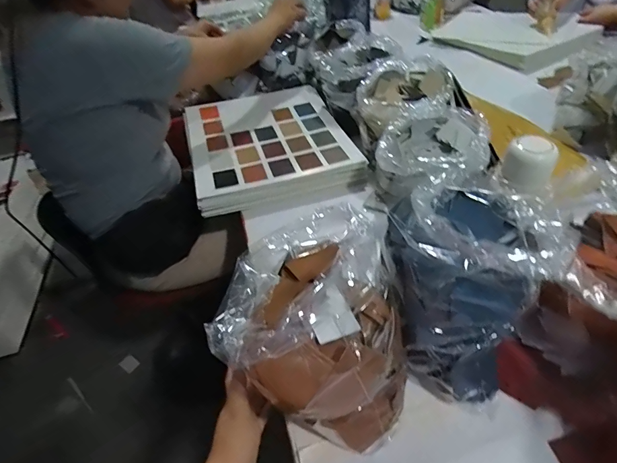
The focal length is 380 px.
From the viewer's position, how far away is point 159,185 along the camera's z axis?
0.872 m

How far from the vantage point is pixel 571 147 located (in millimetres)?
862

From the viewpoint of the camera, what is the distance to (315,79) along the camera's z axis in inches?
46.77

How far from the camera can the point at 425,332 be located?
42.8 centimetres

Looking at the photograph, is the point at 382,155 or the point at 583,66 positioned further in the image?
the point at 583,66

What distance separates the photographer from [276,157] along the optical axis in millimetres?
869

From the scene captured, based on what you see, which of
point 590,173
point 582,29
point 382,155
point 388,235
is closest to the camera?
point 388,235

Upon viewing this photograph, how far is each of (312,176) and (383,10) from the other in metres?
1.367

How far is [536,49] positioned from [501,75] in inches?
4.46

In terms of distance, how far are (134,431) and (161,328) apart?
19.31 inches

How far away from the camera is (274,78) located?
1.147m

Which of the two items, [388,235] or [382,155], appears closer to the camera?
[388,235]

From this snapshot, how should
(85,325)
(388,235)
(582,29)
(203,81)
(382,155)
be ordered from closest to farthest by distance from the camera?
1. (388,235)
2. (382,155)
3. (203,81)
4. (582,29)
5. (85,325)

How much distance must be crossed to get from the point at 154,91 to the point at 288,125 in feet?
1.028

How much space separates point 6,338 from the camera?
1.352 meters

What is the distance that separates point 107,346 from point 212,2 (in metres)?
1.810

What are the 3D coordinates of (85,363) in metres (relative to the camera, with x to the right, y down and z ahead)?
(-0.859, 0.511, 1.533)

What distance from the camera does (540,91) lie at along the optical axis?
109.6 cm

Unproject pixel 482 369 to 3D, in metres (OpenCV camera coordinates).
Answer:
(0.212, 0.168, 0.458)

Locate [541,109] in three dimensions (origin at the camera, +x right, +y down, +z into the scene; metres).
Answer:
(0.688, -0.361, 1.099)

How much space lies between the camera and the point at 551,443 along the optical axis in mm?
429

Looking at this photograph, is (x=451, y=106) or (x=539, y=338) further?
(x=451, y=106)

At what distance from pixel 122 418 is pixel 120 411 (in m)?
0.030
